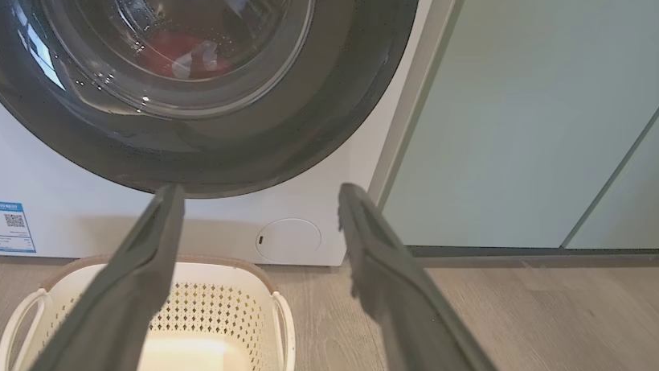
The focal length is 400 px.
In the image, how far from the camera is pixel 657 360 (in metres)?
0.794

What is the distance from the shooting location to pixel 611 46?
1.895 ft

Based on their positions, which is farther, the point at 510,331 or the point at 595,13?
the point at 510,331

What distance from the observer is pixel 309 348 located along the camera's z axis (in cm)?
64.0

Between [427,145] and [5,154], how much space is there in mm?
603

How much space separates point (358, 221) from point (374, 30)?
38.6 centimetres

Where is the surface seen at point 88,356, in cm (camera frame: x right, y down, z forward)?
(-3.9, 2.8, 6.1)

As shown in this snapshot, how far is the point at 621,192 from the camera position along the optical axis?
2.602 feet

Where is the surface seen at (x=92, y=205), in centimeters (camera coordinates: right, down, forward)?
(-35.8, 3.3, 56.2)

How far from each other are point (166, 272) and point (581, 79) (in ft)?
2.210

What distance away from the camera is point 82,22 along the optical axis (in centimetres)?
41.6

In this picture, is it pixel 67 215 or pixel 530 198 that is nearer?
pixel 67 215

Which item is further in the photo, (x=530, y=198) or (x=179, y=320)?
(x=530, y=198)

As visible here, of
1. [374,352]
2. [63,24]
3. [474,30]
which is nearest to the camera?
[63,24]

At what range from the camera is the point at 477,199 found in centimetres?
71.9

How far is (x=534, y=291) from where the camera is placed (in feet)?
2.856

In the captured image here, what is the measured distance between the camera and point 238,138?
19.78 inches

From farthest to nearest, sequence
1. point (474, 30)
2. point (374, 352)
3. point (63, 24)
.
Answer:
point (374, 352) → point (474, 30) → point (63, 24)

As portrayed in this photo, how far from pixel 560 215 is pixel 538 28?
40.0 centimetres

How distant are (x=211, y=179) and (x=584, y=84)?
55.2cm

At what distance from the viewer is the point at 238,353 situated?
58.9 centimetres

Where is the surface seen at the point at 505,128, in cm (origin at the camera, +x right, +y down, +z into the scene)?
(26.1, -8.7, 63.0)

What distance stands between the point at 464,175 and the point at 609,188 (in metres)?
0.307
